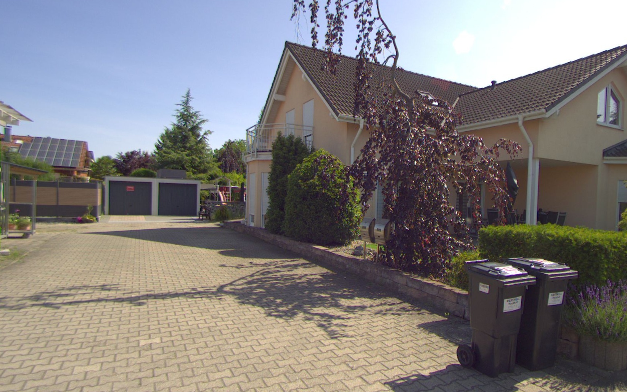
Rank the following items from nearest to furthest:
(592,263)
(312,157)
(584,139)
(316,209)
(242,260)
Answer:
1. (592,263)
2. (242,260)
3. (312,157)
4. (316,209)
5. (584,139)

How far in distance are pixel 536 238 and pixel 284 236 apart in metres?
7.53

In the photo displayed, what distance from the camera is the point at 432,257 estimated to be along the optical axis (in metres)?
6.36

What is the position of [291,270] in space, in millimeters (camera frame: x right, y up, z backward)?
(-435, -1399, -7318)

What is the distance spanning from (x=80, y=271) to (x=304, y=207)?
5022mm

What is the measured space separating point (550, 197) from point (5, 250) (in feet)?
53.4

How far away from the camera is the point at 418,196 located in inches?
271

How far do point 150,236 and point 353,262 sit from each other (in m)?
7.21

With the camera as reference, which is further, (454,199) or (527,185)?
(454,199)

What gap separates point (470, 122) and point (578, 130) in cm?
343

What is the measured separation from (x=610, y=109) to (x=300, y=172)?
11.4 m

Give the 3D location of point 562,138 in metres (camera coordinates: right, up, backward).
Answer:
(7.80, 1.73, -11.46)

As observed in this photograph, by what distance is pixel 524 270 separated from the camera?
3281 mm

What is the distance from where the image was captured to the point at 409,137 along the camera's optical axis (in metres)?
5.91

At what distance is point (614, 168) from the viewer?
41.1 feet

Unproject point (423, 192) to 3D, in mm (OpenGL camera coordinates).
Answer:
(2105, 64, -7083)

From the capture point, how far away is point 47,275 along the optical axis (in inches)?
248

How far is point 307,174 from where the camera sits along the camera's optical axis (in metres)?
10.0

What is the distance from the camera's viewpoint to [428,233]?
6.62 m

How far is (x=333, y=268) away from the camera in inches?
304

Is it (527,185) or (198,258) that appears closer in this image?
(198,258)

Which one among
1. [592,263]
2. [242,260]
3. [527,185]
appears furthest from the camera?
[527,185]

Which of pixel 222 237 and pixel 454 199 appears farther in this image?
pixel 454 199
